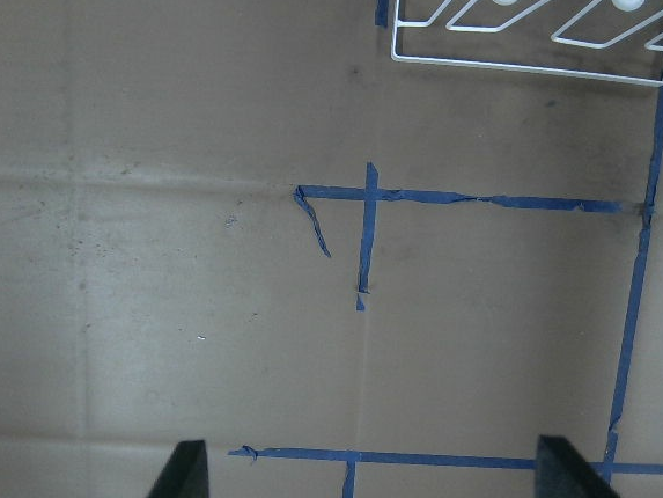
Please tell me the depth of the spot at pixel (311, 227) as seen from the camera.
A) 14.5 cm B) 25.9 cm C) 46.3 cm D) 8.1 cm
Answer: C) 46.3 cm
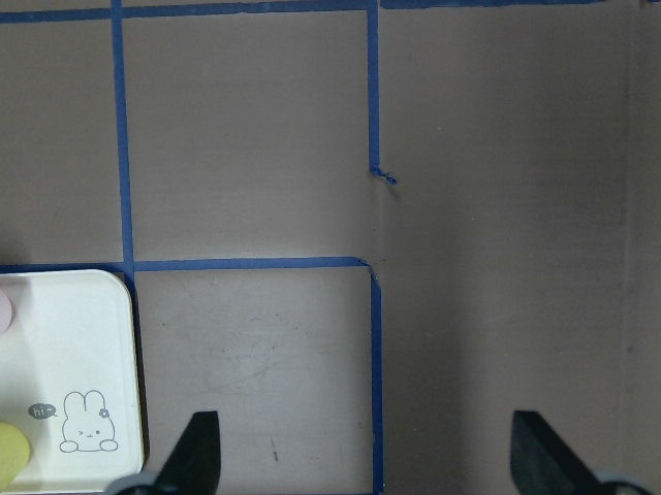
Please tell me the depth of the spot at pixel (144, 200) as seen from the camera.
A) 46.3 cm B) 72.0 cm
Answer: A) 46.3 cm
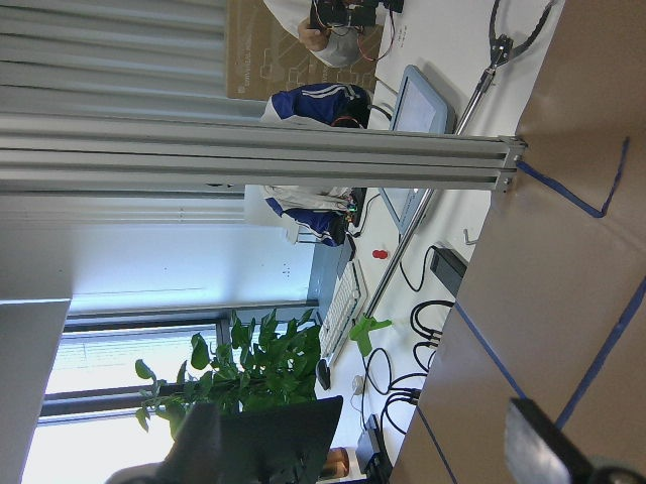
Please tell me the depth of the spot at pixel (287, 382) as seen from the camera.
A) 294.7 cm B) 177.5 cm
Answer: A) 294.7 cm
